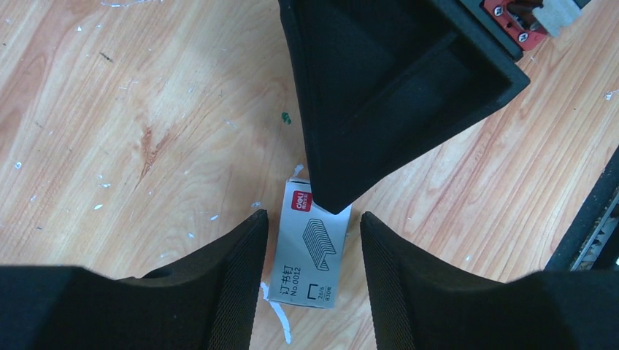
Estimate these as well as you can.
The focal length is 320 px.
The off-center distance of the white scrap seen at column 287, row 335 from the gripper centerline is 13 millimeters left.
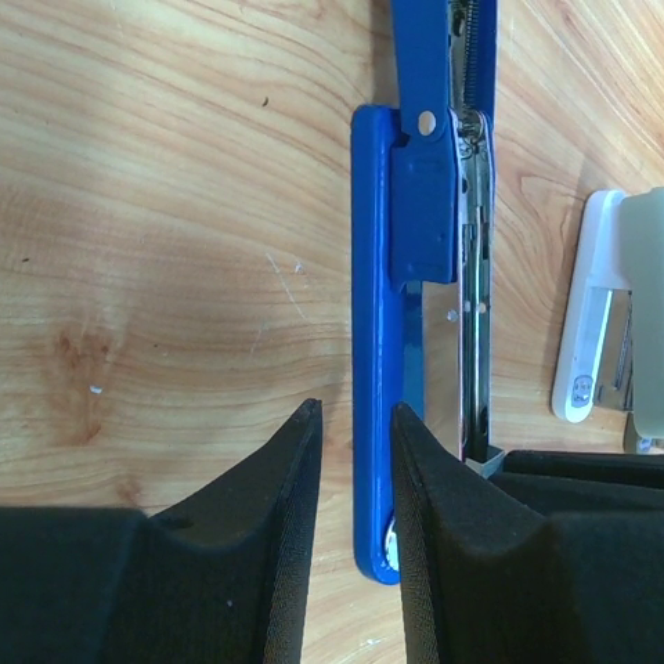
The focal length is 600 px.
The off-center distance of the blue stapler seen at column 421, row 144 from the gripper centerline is 17 millimeters right.
